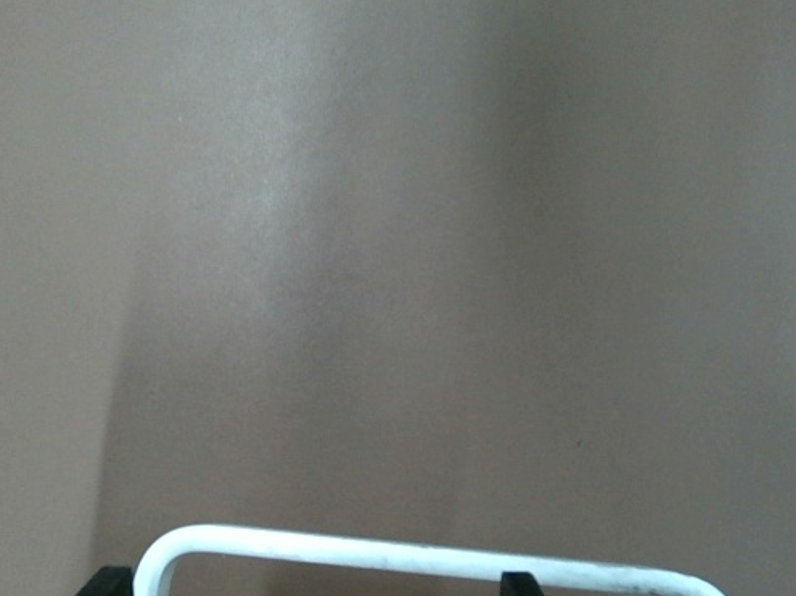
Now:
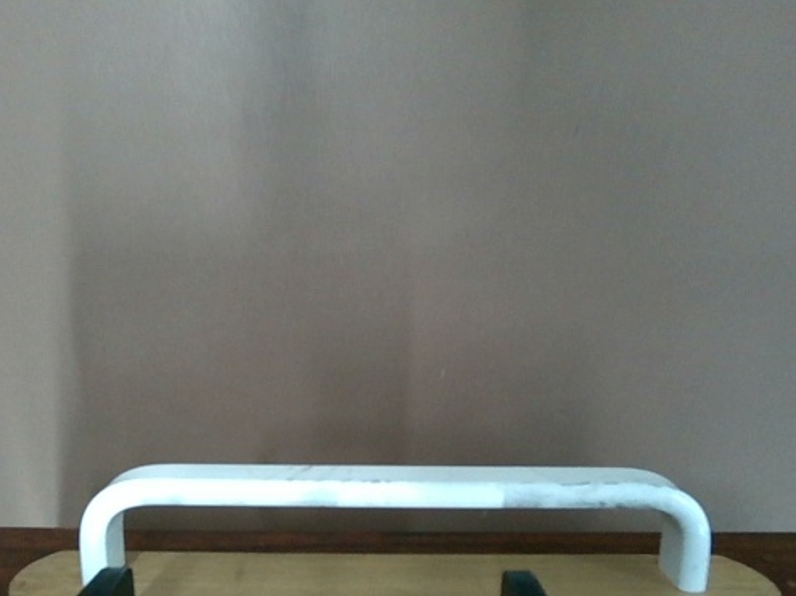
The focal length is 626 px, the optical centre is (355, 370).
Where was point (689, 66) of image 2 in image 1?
[675, 398]
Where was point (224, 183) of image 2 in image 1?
[255, 466]
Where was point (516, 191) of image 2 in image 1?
[525, 494]
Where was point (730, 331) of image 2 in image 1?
out of view
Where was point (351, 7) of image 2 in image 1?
[384, 328]
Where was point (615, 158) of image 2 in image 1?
[614, 471]
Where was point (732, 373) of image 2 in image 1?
out of view
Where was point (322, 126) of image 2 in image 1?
[350, 423]
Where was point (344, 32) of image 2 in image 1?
[377, 348]
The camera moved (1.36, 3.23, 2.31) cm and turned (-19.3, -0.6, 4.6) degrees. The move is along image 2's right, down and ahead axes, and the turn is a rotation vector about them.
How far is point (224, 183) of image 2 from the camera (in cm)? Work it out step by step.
Match in image 1: (255, 466)
Lens distortion: small
With the camera's turn undone = (255, 466) rotated by (19.3, 0.6, -4.6) degrees = (261, 261)
Disparity in y = 261 - 183 = 78 px
Pixels from centre = 261 - 370 = -109 px
Depth = (focal length × move down - pixels from centre × move ahead) / disparity = (626 × 3.23 - (-109) × 2.31) / 78 = (2021.98 - (-251.79)) / 78 = 2273.77 / 78 = 29.2 cm
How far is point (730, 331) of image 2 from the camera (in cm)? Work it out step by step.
Match in image 1: out of view, so can't triangulate
Depth ≈ 30.3 cm
